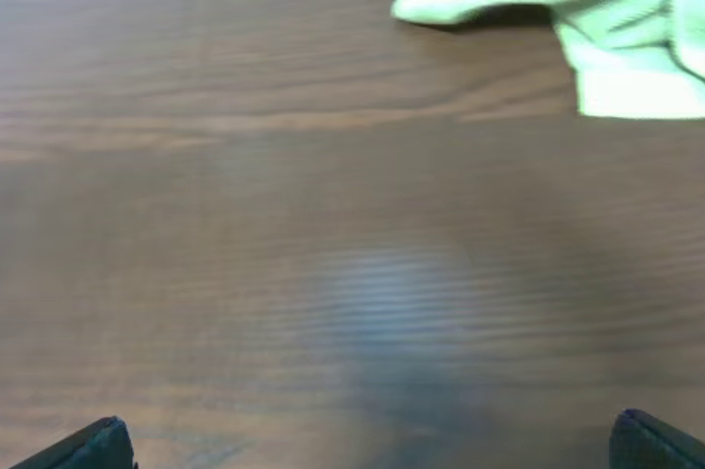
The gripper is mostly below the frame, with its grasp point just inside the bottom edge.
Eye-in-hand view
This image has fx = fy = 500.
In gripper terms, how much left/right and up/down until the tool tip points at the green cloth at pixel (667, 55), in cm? Right: 17.7 centimeters, up: 6.8 centimeters
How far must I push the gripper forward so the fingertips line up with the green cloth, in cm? Around 24.1 centimeters
